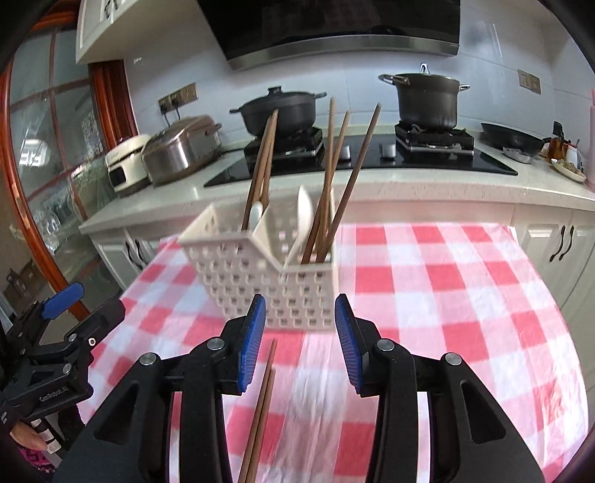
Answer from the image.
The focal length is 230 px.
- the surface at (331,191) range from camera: 23cm.
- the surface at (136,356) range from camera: 25cm.
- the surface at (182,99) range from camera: 86cm.
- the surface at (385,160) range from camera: 46cm.
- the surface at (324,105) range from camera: 82cm.
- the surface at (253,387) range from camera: 21cm.
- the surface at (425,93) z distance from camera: 44cm.
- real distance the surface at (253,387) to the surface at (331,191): 23cm.
